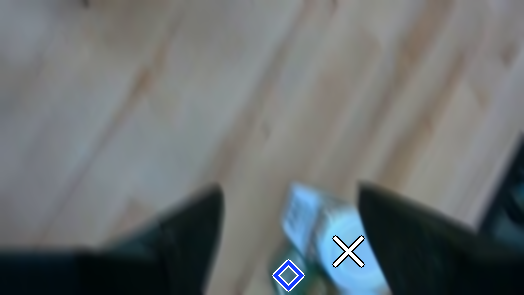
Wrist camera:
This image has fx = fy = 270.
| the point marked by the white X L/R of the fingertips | Right |
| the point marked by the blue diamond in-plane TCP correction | 9 millimeters right / 106 millimeters down |
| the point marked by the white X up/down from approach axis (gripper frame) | 46 millimeters down |
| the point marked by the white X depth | 144 millimeters |
